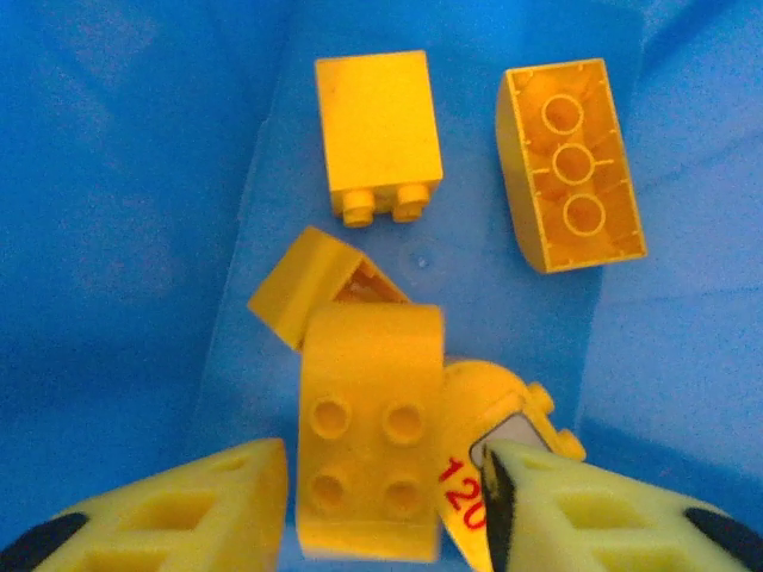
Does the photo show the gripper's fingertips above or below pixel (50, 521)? above
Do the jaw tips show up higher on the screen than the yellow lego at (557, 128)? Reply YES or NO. NO
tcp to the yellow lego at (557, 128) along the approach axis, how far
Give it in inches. approximately 3in
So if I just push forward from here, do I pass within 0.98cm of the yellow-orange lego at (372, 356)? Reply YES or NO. NO
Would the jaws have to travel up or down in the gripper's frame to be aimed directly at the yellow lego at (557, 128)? up
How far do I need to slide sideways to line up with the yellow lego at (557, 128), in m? right by 0.06m
